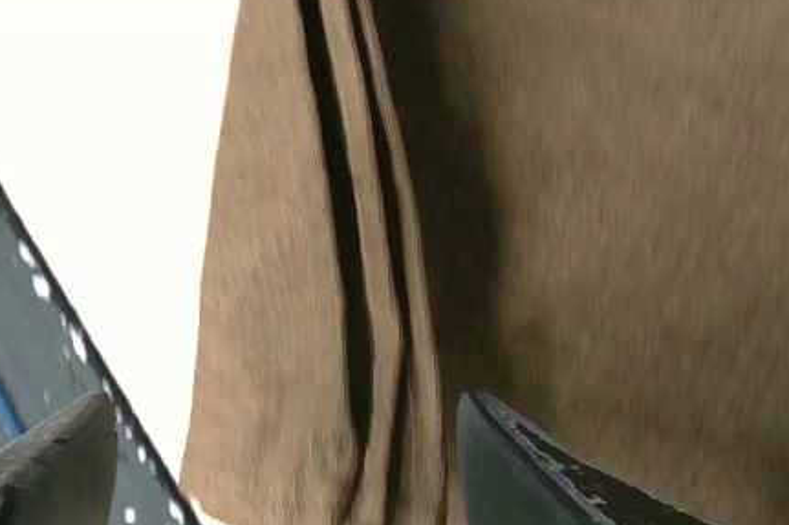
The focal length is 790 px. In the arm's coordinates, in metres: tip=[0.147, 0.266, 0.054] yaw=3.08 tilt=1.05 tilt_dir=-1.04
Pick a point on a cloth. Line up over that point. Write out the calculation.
Cloth: pixel (648, 160)
Spot straight below the gripper: (418, 384)
Error right in the image: about 0.049 m
Error up in the image: about 0.047 m
Image right, in the arm's axes = (cos(yaw), sin(yaw)) = (cos(3.08), sin(3.08)) = (-0.998, 0.062)
Image up, in the arm's axes = (-sin(yaw), cos(yaw)) = (-0.062, -0.998)
Move = error right * image right + error up * image up = 0.049 * (-0.998, 0.062) + 0.047 * (-0.062, -0.998) = (-0.052, -0.044) m
Target = tip + move = (0.147, 0.266) + (-0.052, -0.044) = (0.095, 0.222) m
Length of the move = sqrt((-0.052)^2 + (-0.044)^2) = 0.068 m
Already lined up (within 0.02 m)? 0.068 >= 0.02, so no
